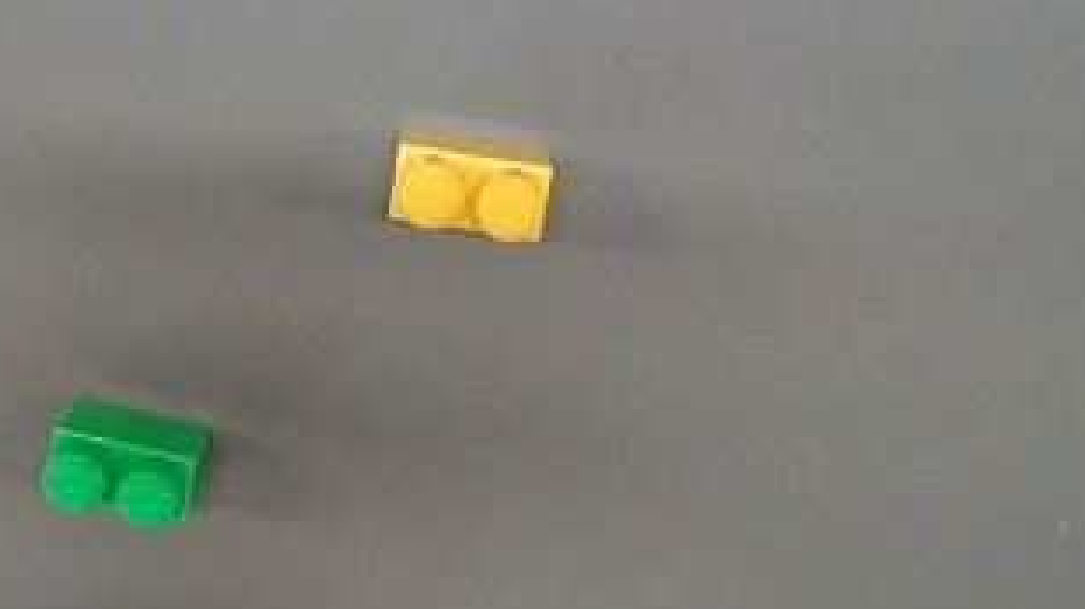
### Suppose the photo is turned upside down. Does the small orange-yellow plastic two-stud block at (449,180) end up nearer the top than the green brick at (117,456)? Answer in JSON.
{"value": "no"}

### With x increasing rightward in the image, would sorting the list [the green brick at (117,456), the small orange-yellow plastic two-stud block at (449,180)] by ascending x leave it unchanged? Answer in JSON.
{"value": "yes"}

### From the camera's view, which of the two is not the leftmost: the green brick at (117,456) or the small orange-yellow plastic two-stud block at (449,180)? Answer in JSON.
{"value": "the small orange-yellow plastic two-stud block"}

